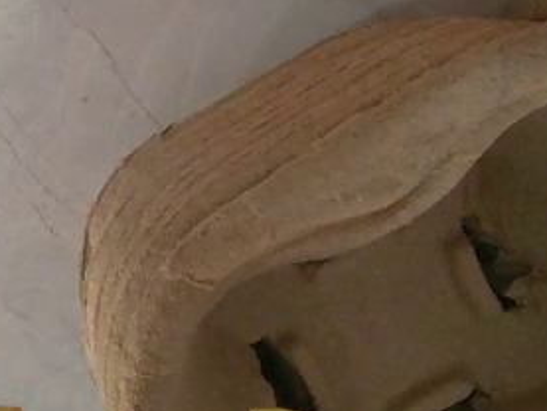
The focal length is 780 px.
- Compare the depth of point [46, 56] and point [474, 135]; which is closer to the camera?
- Point [474, 135]
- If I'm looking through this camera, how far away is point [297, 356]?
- 15.3cm
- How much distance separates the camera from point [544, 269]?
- 15.2cm
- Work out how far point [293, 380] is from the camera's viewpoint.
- 15.4cm
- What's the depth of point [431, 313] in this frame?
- 15.9cm
